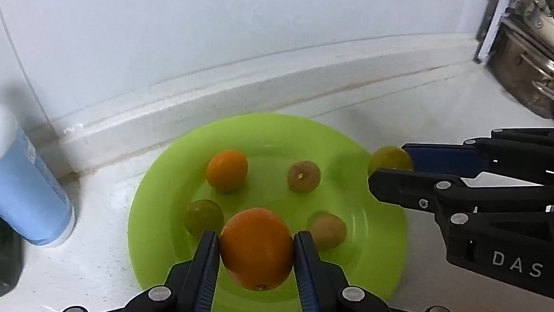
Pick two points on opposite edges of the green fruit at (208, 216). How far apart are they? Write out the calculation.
Physical size ≈ 3.0 cm
Edges: (183, 222), (222, 213)
Apparent size = sqrt((222 - 183)^2 + (222 - 213)^2) = 40 px
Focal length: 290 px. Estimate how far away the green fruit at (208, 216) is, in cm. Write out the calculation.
Depth = focal length * physical size / apparent size = 290 * 3.0 / 40 = 21.8 cm
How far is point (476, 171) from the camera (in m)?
0.13
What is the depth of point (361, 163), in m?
0.25
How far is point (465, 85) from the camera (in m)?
0.39
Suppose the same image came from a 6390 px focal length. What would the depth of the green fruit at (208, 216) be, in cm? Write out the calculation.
Depth = focal length * physical size / apparent size = 6390 * 3.0 / 40 = 479.2 cm
